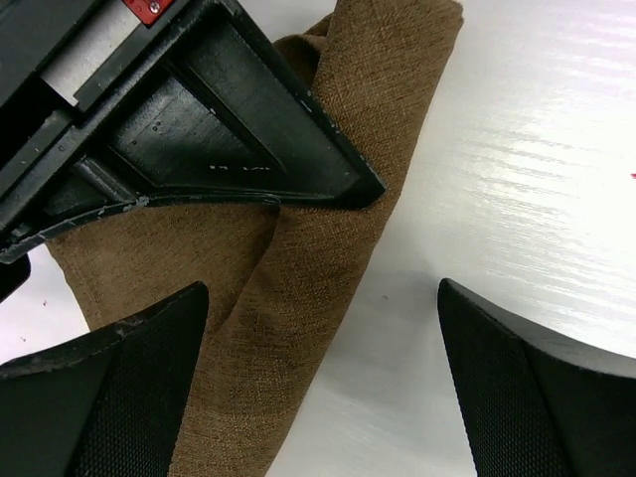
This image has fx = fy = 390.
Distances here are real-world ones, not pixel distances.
### Please estimate how far point (320, 18) lies from point (250, 219).
0.091 m

### From this vantage point, how far off is point (320, 18)?
0.165 m

### Please tell me the depth of point (250, 219) as seen from the camera.
0.175 m

### Check if point (601, 42) is closer to camera than point (262, 78).
no

### Depth-wise, which is further back, point (506, 234) or point (267, 74)?
point (506, 234)

### Tell me how far it is between point (39, 137) and point (506, 234).
0.151 m

### what depth is point (39, 137) at
0.099 m

### Any idea how far point (262, 78) is from point (267, 74)?
0.002 m

